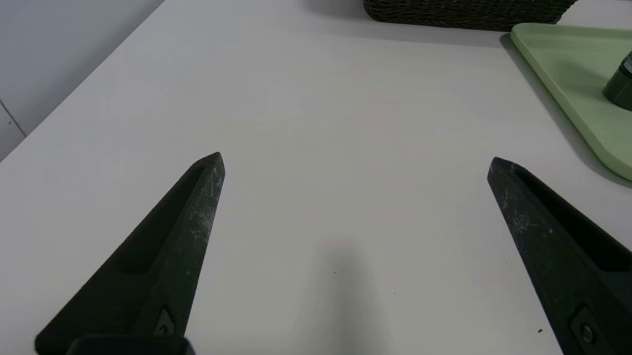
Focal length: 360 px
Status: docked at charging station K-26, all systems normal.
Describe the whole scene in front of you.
I see a mostly bare white tabletop with my two dark gripper fingers spread apart on either side. At the top there is part of a dark woven basket, and at the right edge a light green tray with a dark object on it. A grey surface is visible beyond the table at the upper left.

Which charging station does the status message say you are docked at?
K-26

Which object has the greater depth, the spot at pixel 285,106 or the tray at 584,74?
The tray at 584,74.

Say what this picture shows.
It shows a white table seen between two dark gripper fingers, with a dark woven basket and a light green tray partly in view at the far side.

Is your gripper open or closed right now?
It's open.

